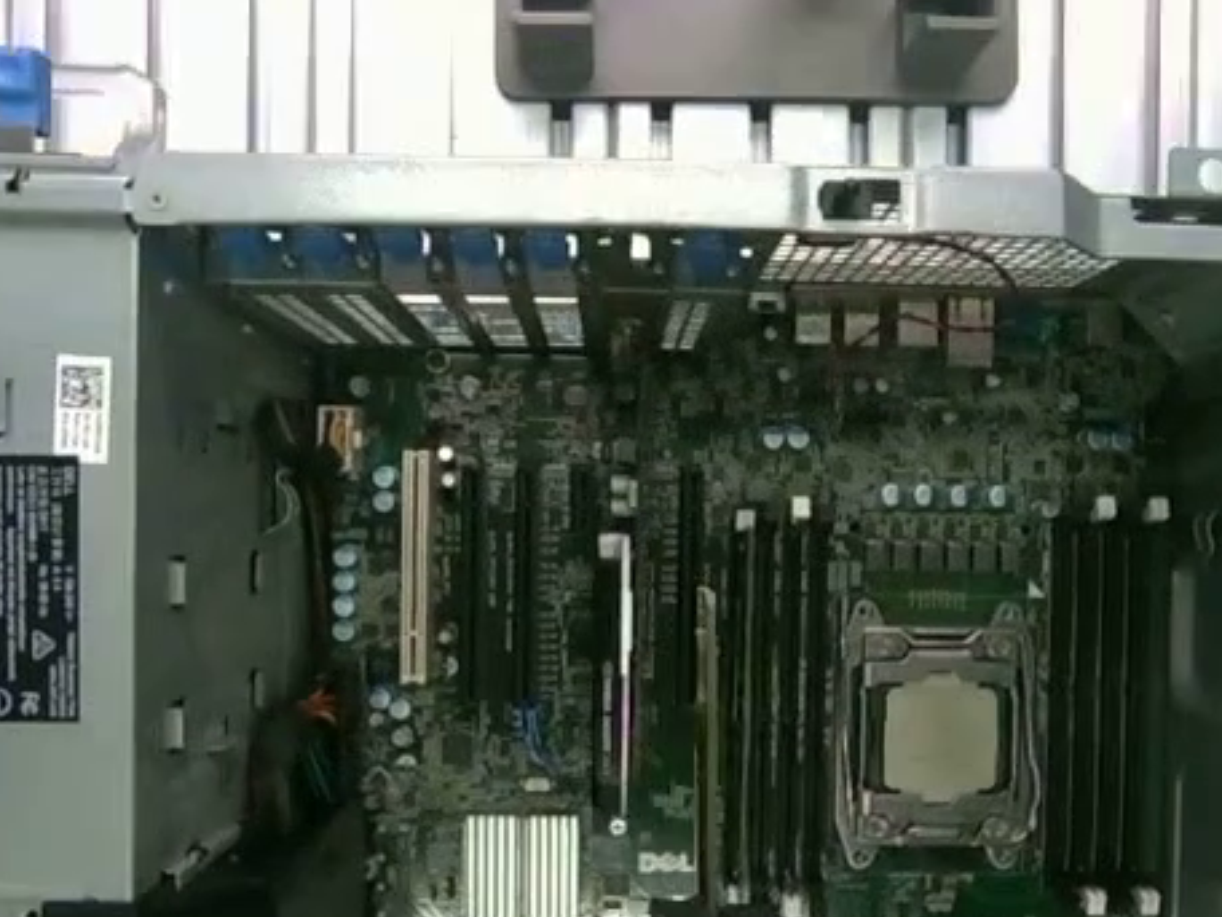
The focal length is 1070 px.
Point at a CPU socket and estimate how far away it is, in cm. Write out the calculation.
Location: (933, 701)
Edges: (936, 628), (936, 845)
Size in the image = 845 - 628 = 217 px
True size ~ 8.3 cm
Distance = focal length * true size / size in the image = 1070 * 8.3 / 217 = 40.9 cm
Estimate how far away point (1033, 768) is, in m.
0.405
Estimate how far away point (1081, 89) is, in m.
0.426
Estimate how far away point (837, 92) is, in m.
0.417
